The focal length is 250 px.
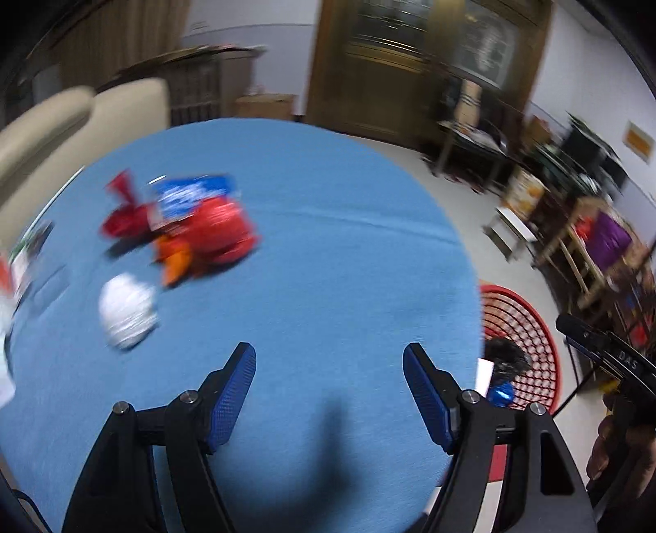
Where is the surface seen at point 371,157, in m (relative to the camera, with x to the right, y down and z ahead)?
(0.091, -0.250, 0.459)

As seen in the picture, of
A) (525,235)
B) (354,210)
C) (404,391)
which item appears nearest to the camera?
(404,391)

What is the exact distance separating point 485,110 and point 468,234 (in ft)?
4.972

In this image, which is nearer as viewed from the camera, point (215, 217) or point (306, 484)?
point (306, 484)

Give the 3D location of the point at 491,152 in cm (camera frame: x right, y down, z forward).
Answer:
(134.8, -105.7, 153.1)

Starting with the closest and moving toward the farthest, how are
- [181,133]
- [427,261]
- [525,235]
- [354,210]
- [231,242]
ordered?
1. [231,242]
2. [427,261]
3. [354,210]
4. [181,133]
5. [525,235]

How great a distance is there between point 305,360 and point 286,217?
179 mm

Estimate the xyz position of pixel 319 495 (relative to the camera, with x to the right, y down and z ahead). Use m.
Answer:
(-0.005, 0.146, 0.127)

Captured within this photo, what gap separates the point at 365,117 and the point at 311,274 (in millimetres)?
2508

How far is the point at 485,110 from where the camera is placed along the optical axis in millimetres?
1662

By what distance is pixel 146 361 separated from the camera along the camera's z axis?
0.540ft

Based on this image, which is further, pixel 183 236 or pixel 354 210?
pixel 354 210

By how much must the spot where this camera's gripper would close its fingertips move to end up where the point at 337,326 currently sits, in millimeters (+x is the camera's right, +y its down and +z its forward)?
(10, 4, 84)

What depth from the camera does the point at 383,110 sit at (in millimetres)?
2030

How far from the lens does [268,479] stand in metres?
0.129

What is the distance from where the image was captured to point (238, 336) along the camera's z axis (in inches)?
7.70

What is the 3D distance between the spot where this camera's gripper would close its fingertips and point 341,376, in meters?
0.070

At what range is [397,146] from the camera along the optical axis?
7.469 feet

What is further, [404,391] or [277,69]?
[277,69]

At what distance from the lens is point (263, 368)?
0.598ft

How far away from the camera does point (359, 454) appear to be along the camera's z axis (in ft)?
0.489

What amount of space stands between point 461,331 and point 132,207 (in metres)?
0.374

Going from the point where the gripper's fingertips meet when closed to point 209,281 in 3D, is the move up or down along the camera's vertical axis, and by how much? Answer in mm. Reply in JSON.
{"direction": "up", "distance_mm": 35}

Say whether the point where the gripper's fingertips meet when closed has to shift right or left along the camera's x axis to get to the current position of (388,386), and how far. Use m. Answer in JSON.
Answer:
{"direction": "right", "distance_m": 0.049}

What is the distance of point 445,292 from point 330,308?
13.2cm

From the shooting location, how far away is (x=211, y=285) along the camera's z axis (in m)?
0.222

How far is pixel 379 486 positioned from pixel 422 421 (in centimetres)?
6.3
